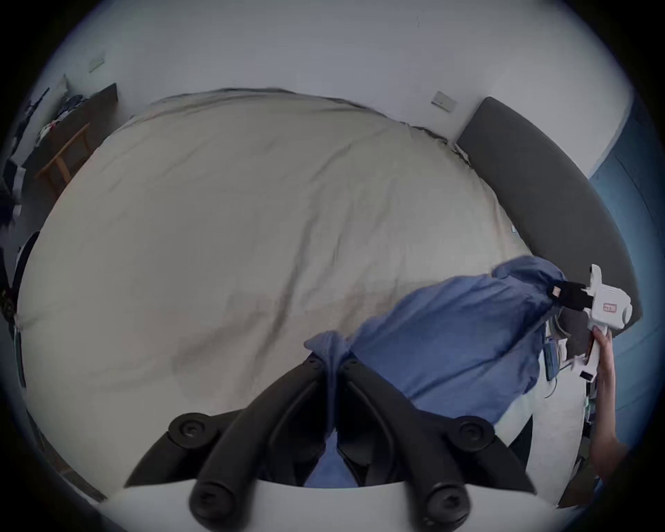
Verify: pixel (313, 324) has smaller depth from the camera than pixel (253, 235). True or false? True
What's the z-distance of pixel (373, 182) from the camera? Reply in plain English. The distance between the lens and pixel (373, 182) is 462mm.
Can you measure pixel (373, 182) to pixel (345, 132)? Reply in plain English. Taking depth into account, pixel (373, 182) and pixel (345, 132) are 301mm apart.
What's the camera's distance to pixel (367, 400)? Reply in plain English. The distance from the camera to pixel (367, 400) comes out to 63mm.
